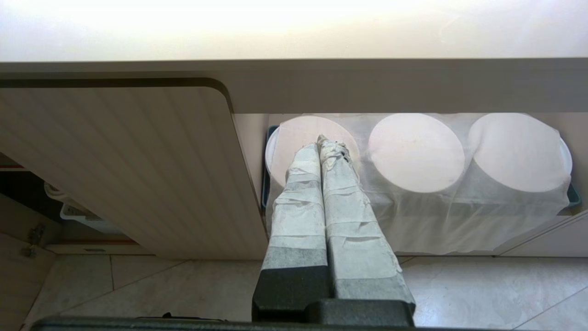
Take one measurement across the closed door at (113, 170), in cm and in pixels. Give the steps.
Actual span ≈ 39.5 cm
Edges: (28, 169), (248, 173)
Span in pixels = √((248 - 28)² + (173 - 169)²) = 220 px
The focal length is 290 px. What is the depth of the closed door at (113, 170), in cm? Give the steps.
Distance from the camera = focal length × actual span / span in pixels = 290 × 39.5 / 220 = 52.1 cm
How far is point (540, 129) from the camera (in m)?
0.791
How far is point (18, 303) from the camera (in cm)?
94.2
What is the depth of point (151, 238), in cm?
87.5
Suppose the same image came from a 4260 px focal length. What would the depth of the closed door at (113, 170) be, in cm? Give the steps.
Distance from the camera = focal length × actual span / span in pixels = 4260 × 39.5 / 220 = 764.9 cm
